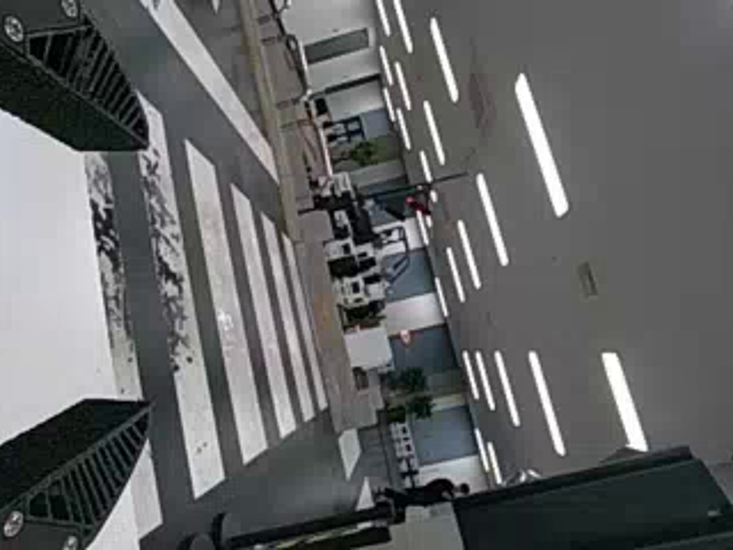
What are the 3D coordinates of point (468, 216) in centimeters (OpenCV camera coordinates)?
(163.9, -95.3, 825.8)

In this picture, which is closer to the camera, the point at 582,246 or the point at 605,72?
the point at 605,72

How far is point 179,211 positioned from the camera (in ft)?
9.889

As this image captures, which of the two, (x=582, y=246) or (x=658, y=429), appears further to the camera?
(x=582, y=246)

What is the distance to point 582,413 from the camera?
5.071 m

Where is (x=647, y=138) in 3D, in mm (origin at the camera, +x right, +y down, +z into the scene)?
(1538, -752, 2840)

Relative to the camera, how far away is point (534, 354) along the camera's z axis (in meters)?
6.356

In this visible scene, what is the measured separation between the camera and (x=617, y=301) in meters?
3.729

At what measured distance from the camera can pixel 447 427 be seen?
1446.1 centimetres

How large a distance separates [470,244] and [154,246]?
6629 millimetres

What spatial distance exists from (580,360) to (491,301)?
3.443 meters

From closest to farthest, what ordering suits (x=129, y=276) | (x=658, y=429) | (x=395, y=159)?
1. (x=129, y=276)
2. (x=658, y=429)
3. (x=395, y=159)

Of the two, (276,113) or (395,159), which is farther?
(395,159)

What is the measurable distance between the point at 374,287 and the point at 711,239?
26.136 ft

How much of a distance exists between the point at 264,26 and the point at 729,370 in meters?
8.283

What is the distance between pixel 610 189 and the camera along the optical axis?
3.415 metres

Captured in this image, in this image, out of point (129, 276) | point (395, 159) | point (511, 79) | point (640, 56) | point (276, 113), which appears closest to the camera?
point (129, 276)

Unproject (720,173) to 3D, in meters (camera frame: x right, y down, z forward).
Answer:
(1.589, -0.461, 2.346)

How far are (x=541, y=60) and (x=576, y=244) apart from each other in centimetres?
148.7

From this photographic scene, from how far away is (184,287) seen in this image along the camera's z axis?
281.9 centimetres

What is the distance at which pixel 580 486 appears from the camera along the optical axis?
148.6 centimetres

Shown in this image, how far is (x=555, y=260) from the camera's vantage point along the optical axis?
478.8cm

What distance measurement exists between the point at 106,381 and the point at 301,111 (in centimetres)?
752.9
